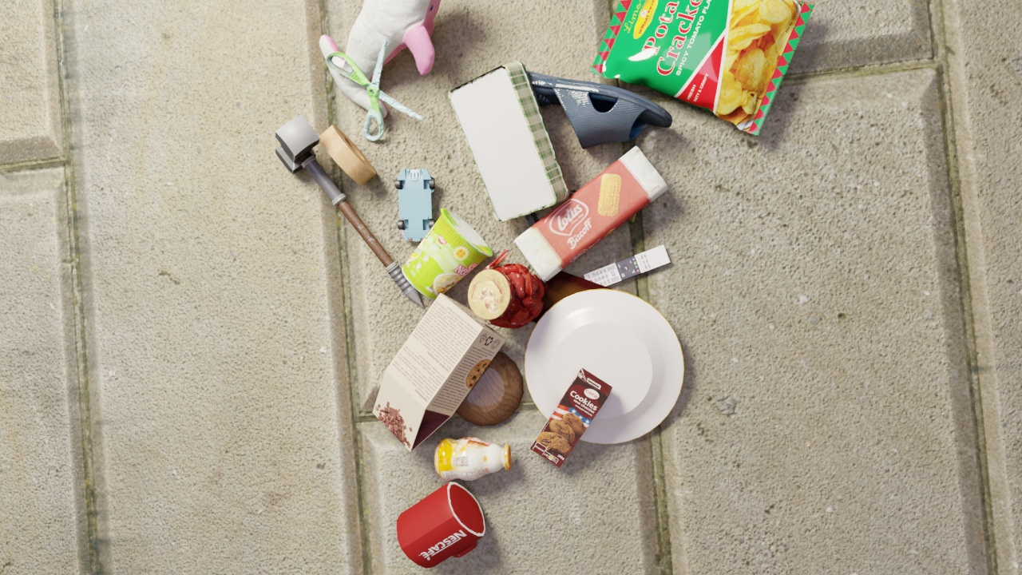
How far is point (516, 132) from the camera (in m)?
1.01
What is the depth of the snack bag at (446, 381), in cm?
105.5
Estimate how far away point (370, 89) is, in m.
1.06
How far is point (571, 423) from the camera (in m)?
1.03
